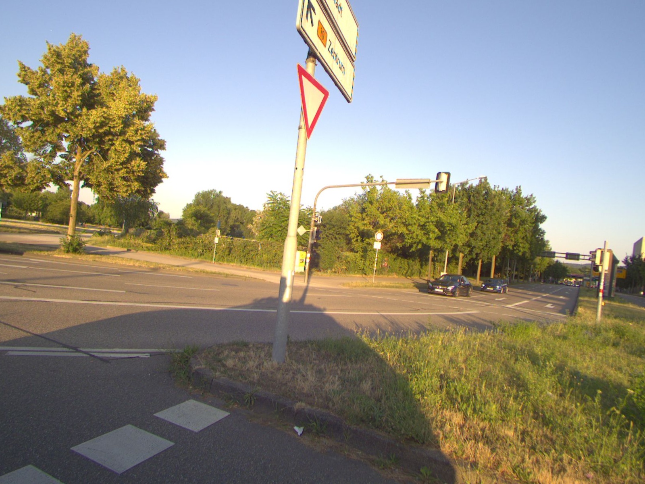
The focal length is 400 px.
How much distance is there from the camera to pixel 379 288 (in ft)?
81.5

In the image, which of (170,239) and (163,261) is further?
(170,239)

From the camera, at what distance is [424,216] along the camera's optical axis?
112ft

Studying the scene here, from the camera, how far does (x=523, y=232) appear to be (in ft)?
183

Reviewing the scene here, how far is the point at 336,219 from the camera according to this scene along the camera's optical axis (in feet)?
108

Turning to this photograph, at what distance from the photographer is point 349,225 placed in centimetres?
3877

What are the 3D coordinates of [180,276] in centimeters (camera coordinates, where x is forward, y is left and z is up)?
(1745, 635, -148)

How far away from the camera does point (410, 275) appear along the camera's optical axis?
145ft

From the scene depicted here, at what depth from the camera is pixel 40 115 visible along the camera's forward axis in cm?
1811

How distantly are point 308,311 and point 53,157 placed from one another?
18.0 meters

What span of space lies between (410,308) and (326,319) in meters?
6.40

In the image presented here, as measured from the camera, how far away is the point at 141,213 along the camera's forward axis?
47.4 m

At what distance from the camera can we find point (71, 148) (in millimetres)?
19876

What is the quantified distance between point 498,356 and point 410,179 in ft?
46.4

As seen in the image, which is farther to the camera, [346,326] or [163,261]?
[163,261]

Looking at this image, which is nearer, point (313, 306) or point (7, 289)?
point (7, 289)

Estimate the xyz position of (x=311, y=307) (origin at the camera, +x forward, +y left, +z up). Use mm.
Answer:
(12165, 366, -1939)

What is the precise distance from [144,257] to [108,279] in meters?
12.1

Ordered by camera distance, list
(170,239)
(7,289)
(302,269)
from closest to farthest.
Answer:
1. (7,289)
2. (302,269)
3. (170,239)

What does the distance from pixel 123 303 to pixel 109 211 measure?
47.5 meters

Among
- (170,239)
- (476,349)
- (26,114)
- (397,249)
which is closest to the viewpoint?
(476,349)

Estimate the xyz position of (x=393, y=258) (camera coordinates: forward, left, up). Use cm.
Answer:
(4095, -717, -163)

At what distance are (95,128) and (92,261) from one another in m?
5.73
